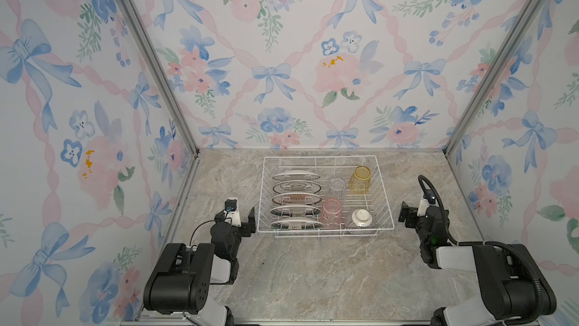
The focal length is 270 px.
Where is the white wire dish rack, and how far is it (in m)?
(330, 196), 0.991 m
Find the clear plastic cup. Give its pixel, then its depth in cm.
(336, 185), 96.6 cm
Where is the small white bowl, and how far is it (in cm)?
(361, 217), 92.2 cm
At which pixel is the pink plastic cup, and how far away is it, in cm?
(331, 214), 90.0 cm
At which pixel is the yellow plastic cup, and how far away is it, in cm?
(359, 184), 100.5 cm
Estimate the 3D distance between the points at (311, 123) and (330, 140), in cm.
13.3
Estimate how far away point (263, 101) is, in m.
1.073
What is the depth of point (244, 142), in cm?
123.1
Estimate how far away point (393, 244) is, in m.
0.942
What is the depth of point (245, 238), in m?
0.954
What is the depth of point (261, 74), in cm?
98.8
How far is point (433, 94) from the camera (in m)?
1.051
